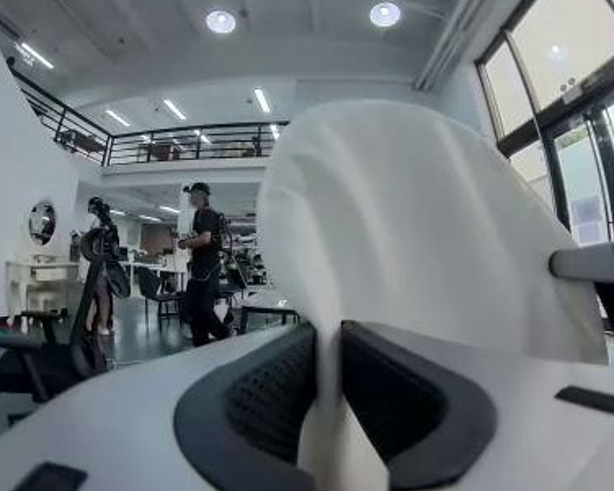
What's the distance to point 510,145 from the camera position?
The camera is separated from point 510,145 by 274.8 cm.
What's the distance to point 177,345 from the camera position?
The camera is separated from point 177,345 by 237.0 cm.
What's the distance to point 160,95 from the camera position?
The camera is separated from point 160,95 by 476.5 cm.
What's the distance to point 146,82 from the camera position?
The camera is separated from point 146,82 by 409.3 cm.
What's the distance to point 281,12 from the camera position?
The camera is separated from point 281,12 by 337.4 cm.
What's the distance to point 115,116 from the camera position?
The camera is separated from point 115,116 by 512.9 cm.
